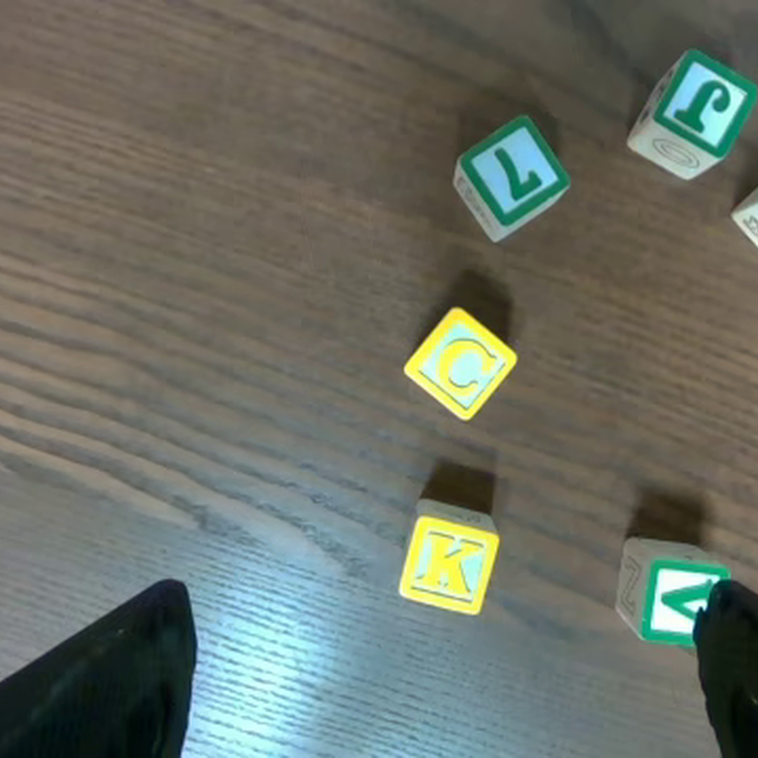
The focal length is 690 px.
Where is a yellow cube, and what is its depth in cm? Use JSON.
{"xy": [462, 365], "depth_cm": 24.1}
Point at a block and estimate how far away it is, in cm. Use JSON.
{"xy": [700, 104], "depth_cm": 24.3}
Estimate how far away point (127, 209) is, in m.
0.266
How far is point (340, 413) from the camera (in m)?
0.270
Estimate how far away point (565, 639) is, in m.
0.276
